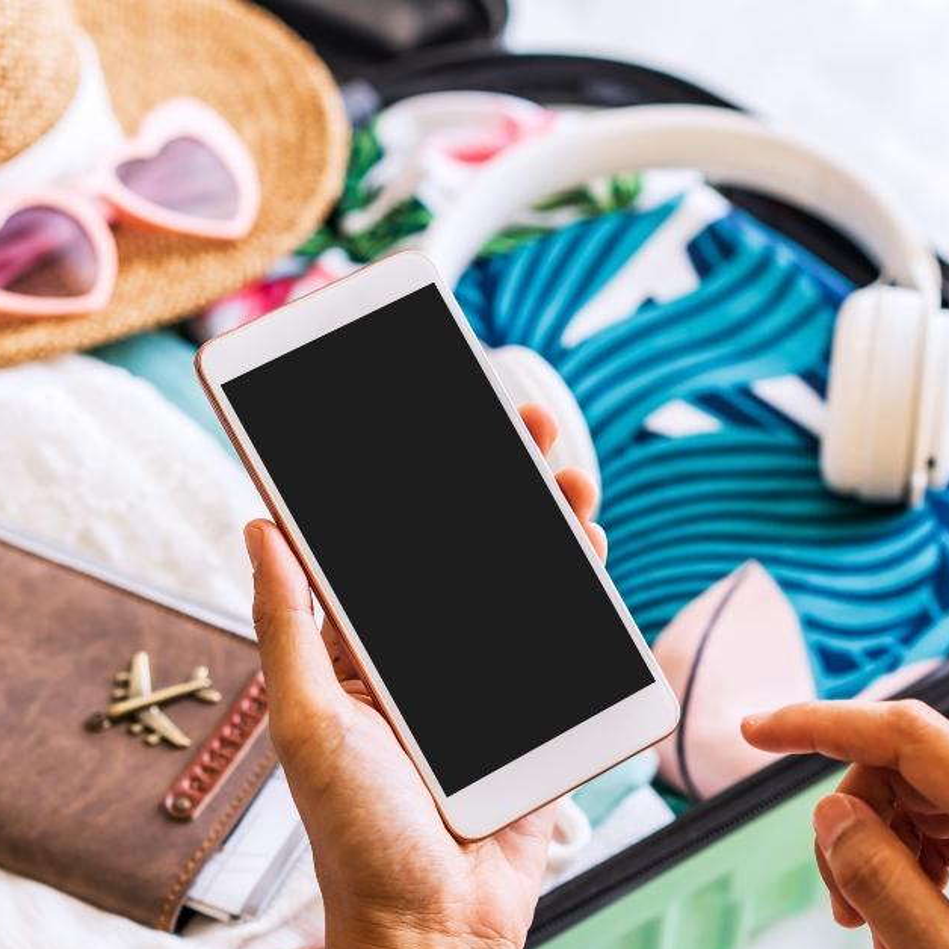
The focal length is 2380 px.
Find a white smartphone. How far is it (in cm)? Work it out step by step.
Position in the image: (437, 543)
Edge pixels: (301, 302), (576, 783)
Size in the image = sqrt((576 - 301)^2 + (783 - 302)^2) = 554 px
Actual size ≈ 14.5 cm
Distance = focal length * actual size / size in the image = 2380 * 14.5 / 554 = 62.3 cm
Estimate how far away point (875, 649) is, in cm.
76.3
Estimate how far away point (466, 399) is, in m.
0.63
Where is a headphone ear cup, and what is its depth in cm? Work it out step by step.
Position in the image: (875, 395)
Edge pixels: (869, 500), (886, 286)
Size in the image = sqrt((886 - 869)^2 + (500 - 286)^2) = 215 px
Actual size ≈ 6.9 cm
Distance = focal length * actual size / size in the image = 2380 * 6.9 / 215 = 76.4 cm
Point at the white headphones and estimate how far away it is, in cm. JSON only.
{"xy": [872, 321], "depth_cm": 75.6}
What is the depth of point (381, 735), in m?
0.61
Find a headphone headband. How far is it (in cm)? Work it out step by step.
Position in the image: (697, 150)
Edge pixels: (481, 171), (898, 206)
Size in the image = sqrt((898 - 481)^2 + (206 - 171)^2) = 418 px
Actual size ≈ 14.1 cm
Distance = focal length * actual size / size in the image = 2380 * 14.1 / 418 = 80.3 cm
